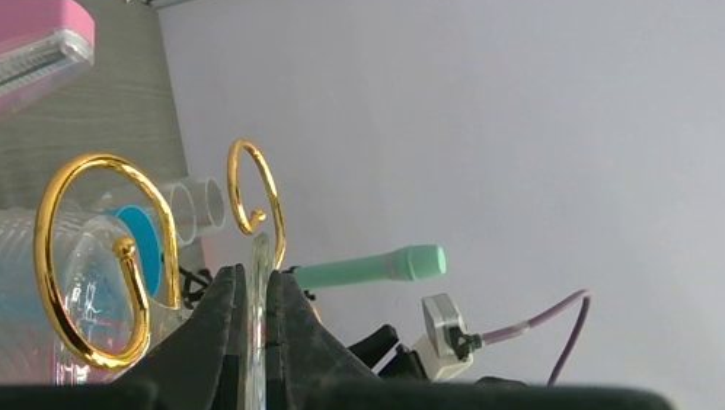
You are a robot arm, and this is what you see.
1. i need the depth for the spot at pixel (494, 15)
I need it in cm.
102.5 cm
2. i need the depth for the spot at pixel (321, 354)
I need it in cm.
8.8 cm
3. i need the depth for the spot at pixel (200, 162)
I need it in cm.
108.8 cm
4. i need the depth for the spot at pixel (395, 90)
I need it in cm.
105.2 cm
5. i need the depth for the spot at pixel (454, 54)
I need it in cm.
103.7 cm
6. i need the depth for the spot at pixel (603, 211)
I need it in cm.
104.8 cm
